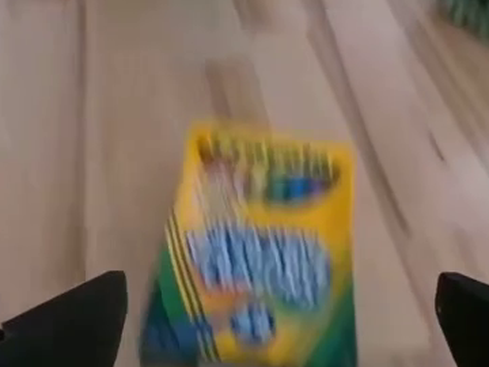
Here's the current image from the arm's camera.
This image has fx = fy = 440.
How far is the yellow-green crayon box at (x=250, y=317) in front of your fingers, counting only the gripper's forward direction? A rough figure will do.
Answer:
3 centimeters.
